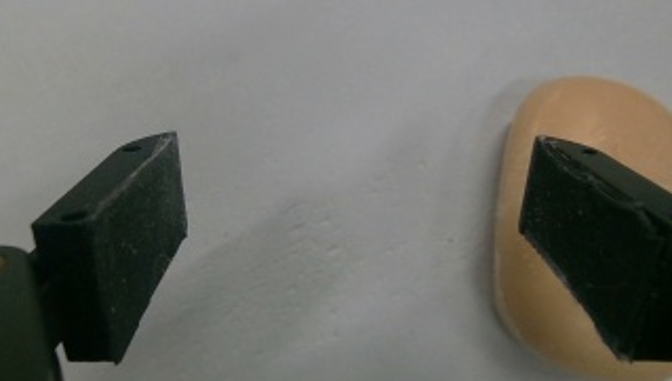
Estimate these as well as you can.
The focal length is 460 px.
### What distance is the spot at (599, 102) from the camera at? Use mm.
140 millimeters

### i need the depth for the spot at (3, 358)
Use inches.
2 inches

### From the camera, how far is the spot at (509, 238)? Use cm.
13 centimeters

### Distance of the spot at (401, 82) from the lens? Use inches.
6 inches

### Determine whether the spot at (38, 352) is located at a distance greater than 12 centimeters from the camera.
No

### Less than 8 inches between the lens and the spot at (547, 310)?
Yes

